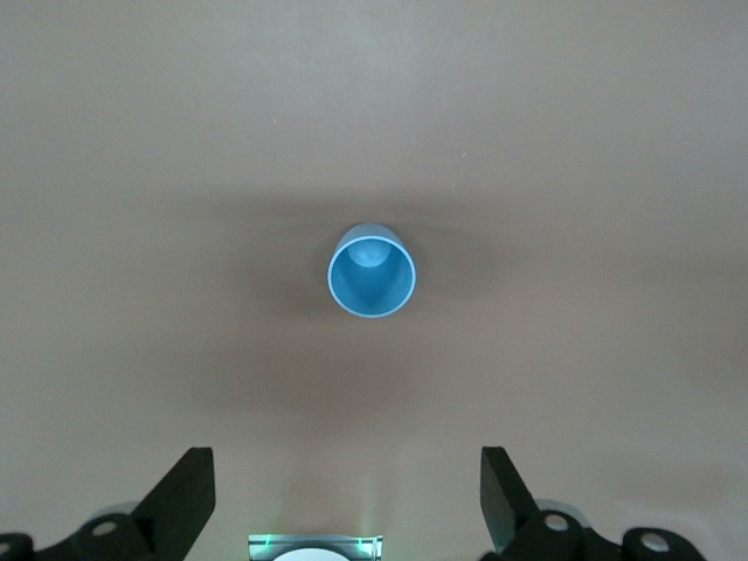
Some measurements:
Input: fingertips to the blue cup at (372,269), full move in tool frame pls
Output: 0.004 meters to the right / 0.050 meters up / 0.350 meters forward
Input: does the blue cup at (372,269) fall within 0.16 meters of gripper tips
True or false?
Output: false
